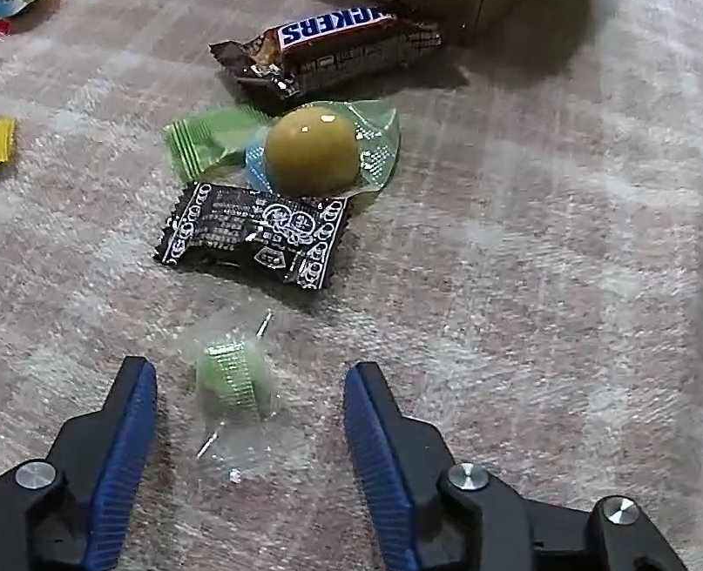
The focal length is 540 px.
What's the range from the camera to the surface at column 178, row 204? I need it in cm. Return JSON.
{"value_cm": 14.8}
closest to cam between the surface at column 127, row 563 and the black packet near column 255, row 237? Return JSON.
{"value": "surface at column 127, row 563"}
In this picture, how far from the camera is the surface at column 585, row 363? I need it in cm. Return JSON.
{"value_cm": 13.8}
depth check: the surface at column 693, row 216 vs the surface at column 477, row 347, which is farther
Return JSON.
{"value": "surface at column 693, row 216"}
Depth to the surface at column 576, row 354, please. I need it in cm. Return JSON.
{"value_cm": 13.9}
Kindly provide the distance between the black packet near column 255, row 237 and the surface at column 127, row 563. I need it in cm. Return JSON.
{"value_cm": 8.7}
